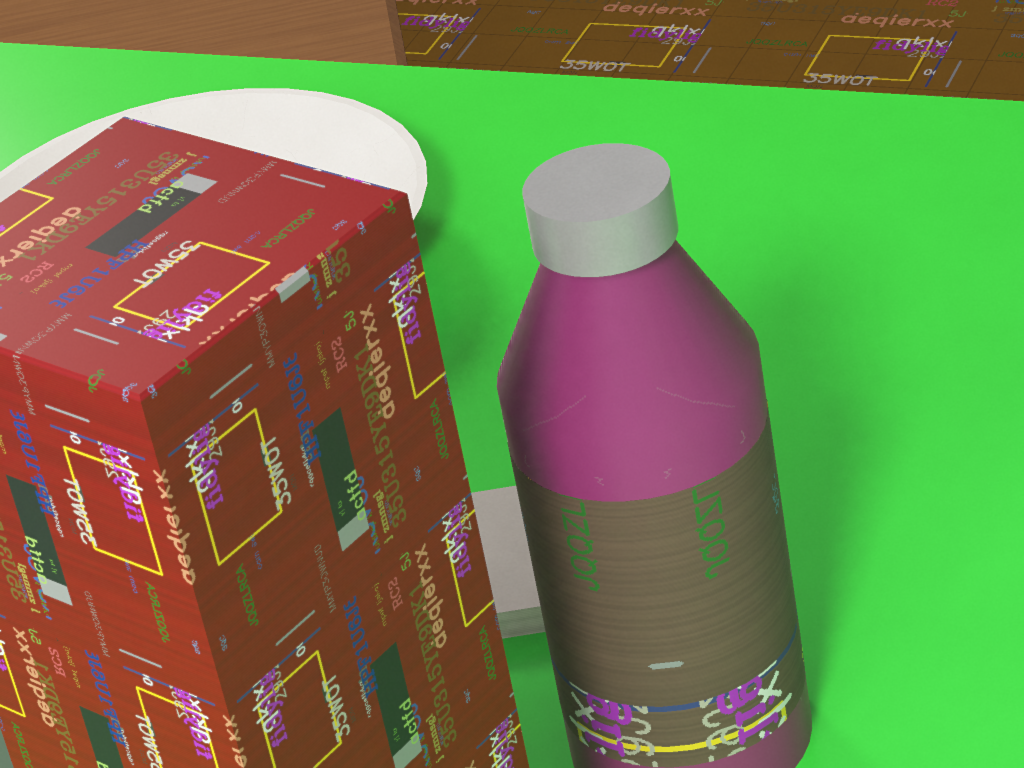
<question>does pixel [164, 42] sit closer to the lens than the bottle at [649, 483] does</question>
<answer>No</answer>
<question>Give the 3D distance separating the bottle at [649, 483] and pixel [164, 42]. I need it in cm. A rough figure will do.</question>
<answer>139</answer>
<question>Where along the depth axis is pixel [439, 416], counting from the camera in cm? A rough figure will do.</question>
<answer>56</answer>
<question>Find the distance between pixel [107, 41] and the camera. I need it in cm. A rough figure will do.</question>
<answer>198</answer>
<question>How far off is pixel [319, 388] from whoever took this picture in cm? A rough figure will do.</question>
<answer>53</answer>
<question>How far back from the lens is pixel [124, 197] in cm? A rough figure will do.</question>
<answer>55</answer>
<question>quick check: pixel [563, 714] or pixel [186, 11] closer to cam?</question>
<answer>pixel [563, 714]</answer>
